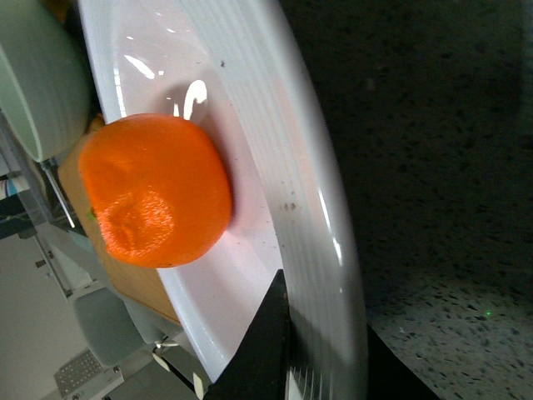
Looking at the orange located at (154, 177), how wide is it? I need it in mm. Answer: Just about 56 mm.
